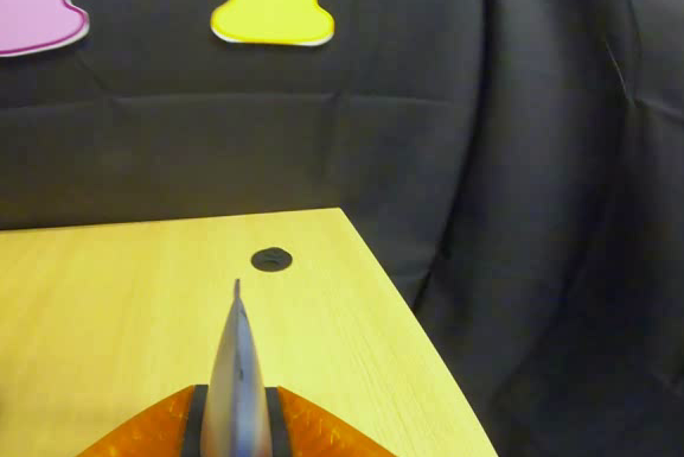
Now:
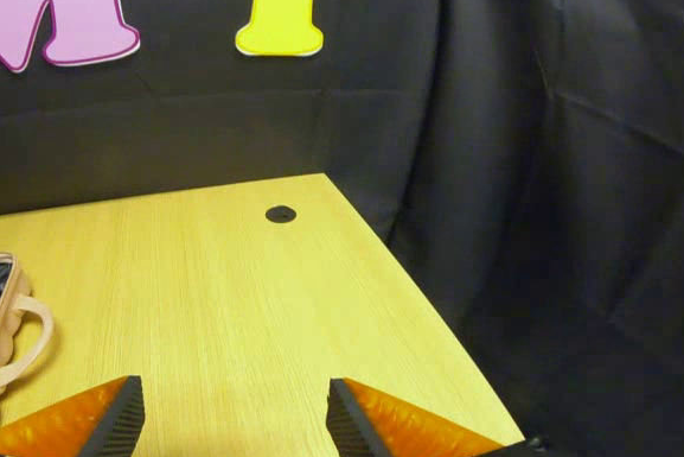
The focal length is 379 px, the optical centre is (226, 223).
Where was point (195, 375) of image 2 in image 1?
out of view
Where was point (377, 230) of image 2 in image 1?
[399, 282]
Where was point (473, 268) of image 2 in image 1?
[521, 333]
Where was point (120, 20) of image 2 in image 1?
[64, 1]
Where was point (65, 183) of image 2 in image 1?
[14, 201]
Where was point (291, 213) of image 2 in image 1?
[285, 257]
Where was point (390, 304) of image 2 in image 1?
[403, 405]
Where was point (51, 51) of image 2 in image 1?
out of view
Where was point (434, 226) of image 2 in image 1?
[477, 278]
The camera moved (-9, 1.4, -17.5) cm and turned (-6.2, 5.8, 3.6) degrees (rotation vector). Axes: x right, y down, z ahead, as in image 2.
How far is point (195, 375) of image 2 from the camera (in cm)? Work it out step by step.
In image 1: out of view, so can't triangulate
Estimated depth ≈ 40.8 cm
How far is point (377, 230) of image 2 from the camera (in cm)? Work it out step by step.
In image 1: (399, 282)
Lens distortion: too large to triangulate
Estimated depth ≈ 93.3 cm
